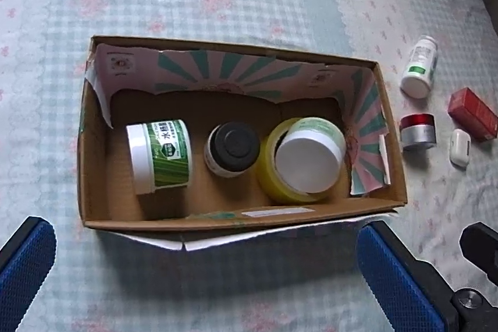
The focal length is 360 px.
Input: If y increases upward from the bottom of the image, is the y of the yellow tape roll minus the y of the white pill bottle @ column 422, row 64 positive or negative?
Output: Negative
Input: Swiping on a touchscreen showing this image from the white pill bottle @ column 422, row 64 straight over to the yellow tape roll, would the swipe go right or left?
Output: Left
